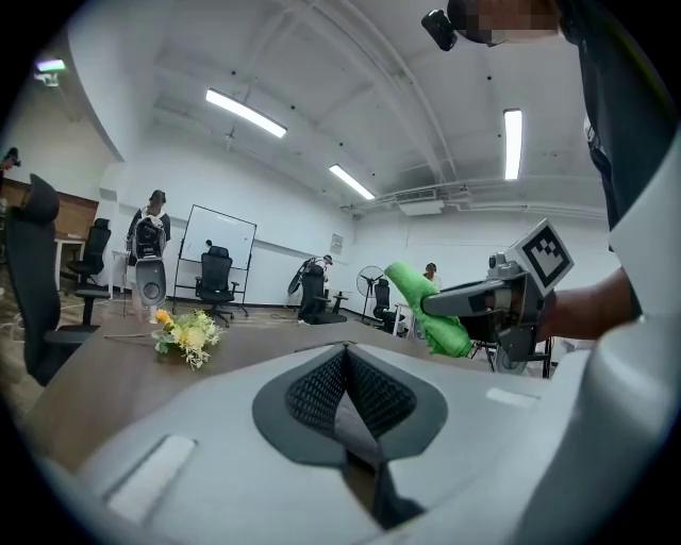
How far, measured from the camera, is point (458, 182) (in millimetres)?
2145

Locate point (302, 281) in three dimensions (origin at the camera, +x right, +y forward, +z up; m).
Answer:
(-0.535, 2.137, -0.186)

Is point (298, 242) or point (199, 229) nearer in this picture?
point (199, 229)

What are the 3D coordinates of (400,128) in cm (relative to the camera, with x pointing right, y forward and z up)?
(91.8, 197.1, 219.7)

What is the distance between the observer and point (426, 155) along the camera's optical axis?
2.23m

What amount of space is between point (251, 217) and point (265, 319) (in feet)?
6.56

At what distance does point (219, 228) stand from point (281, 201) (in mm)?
1471

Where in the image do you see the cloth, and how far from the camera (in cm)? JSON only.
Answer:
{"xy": [448, 337], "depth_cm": 16.4}

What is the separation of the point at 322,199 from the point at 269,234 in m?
1.74

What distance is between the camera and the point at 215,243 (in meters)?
2.25

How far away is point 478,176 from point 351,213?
11.455 feet

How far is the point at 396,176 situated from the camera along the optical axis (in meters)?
3.12

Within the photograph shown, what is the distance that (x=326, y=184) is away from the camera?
3.66 m

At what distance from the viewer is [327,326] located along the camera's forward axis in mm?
831

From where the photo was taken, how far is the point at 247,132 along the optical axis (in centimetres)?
208.7

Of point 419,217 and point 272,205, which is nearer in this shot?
point 272,205

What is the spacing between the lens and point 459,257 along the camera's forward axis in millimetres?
2959

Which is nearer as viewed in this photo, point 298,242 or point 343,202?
point 298,242
